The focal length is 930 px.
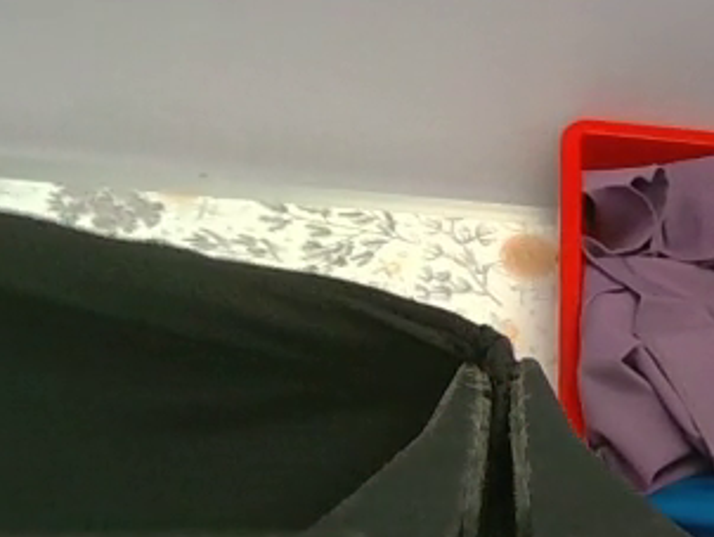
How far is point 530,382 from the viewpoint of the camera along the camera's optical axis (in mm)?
131

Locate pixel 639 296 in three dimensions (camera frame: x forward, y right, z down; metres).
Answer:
(0.529, 0.166, 0.017)

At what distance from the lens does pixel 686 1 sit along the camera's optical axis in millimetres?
536

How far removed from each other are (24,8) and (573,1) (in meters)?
0.35

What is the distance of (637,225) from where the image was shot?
591mm

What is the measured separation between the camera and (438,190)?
0.70 m

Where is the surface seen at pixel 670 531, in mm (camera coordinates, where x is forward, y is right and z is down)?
(77, 27, 23)

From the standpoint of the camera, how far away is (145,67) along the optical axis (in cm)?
64.9

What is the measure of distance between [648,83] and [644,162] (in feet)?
0.19

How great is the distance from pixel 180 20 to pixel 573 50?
0.821 ft

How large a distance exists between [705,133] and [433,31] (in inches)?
7.97

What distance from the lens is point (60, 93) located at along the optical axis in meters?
0.68

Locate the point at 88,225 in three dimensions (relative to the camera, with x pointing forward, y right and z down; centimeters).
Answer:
(68.5, -18.3, -3.0)

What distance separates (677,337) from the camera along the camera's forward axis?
1.646 ft

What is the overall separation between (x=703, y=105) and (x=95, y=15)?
0.40 meters

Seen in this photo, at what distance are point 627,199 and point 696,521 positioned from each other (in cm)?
21.6

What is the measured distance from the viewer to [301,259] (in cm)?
66.5

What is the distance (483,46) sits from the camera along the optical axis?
0.59 meters
